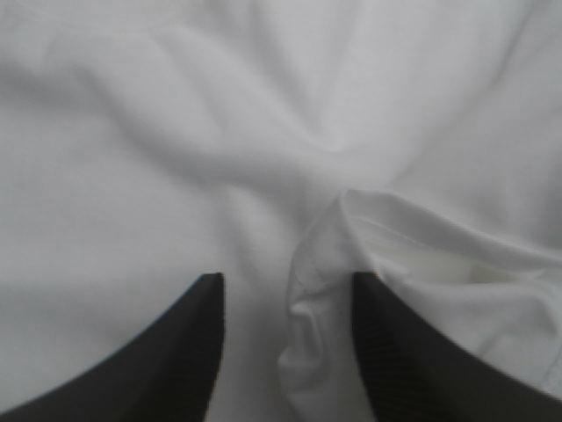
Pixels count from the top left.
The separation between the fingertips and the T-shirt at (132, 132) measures 11.7 cm.
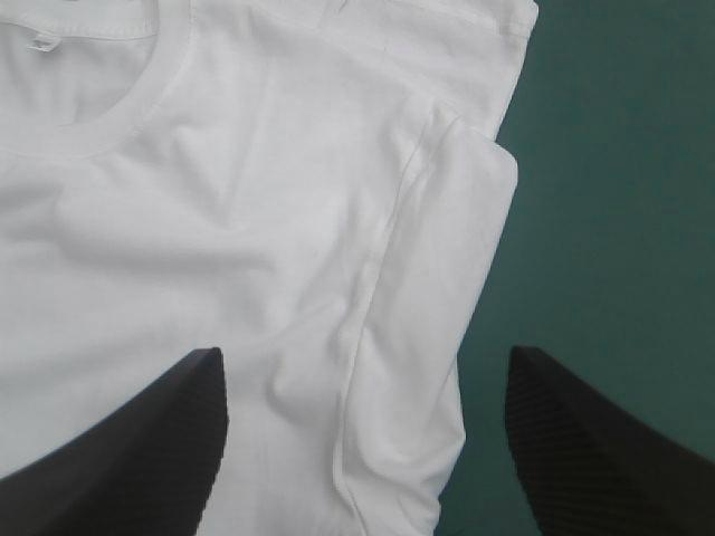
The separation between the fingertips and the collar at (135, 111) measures 26.8 cm.
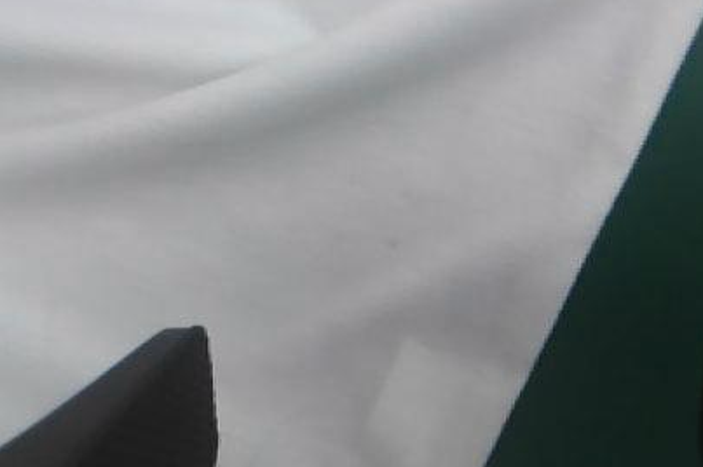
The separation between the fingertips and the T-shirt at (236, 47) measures 7.6 cm.
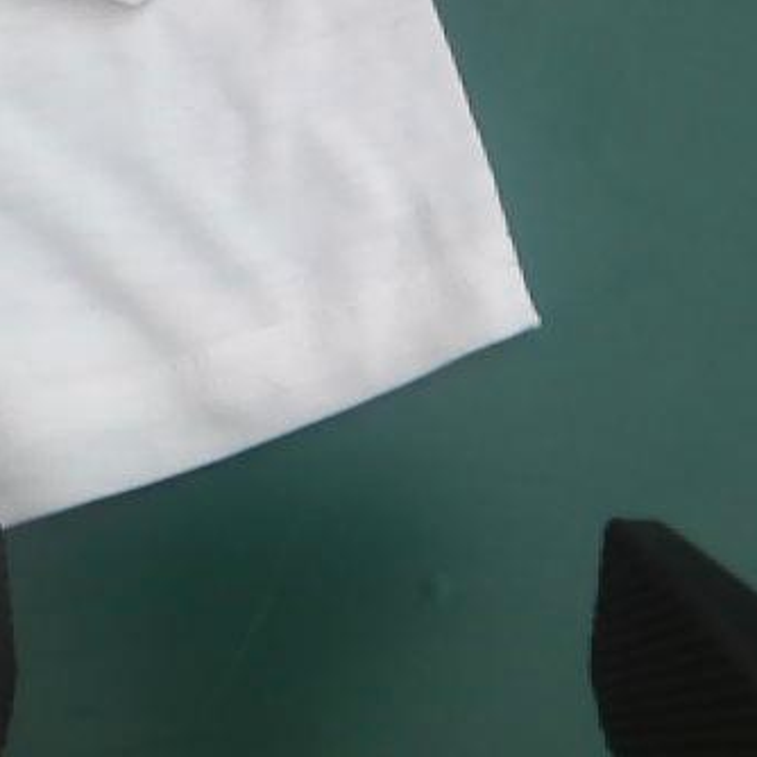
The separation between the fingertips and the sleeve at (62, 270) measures 13.4 cm.
